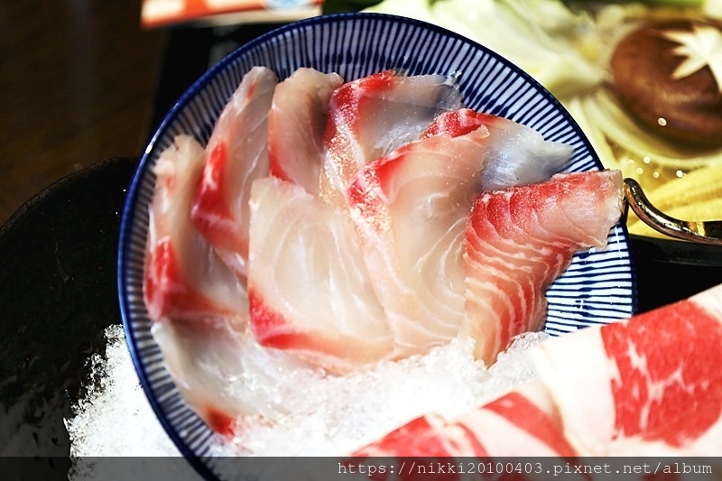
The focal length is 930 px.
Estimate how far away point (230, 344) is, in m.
0.269
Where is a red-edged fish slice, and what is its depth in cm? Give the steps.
Location: (418, 234)
Opposite edges: (407, 355), (425, 138)
Span in pixels = √((425 − 407)² + (355 − 138)²) = 218 px
Real span ≈ 6.4 cm
Depth = focal length × real span ÷ span in pixels = 930 × 6.4 ÷ 218 = 27.3 cm
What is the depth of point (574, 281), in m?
0.294
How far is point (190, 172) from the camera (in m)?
0.267
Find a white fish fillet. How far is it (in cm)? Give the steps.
Location: (235, 168)
Opposite edges: (218, 253), (254, 67)
Span in pixels = √((254 − 218)² + (253 − 67)²) = 189 px
Real span ≈ 5.5 cm
Depth = focal length × real span ÷ span in pixels = 930 × 5.5 ÷ 189 = 27.1 cm
